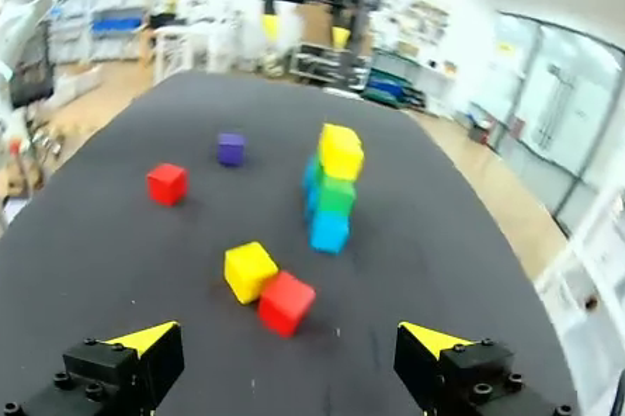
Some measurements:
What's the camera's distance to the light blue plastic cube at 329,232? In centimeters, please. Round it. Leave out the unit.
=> 28
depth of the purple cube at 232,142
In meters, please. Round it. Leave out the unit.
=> 0.36
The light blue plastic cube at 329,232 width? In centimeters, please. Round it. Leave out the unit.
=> 4
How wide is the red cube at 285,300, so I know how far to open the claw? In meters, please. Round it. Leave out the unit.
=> 0.03
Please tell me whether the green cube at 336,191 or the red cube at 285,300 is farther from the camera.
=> green cube
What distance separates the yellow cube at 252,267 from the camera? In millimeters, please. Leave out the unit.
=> 219
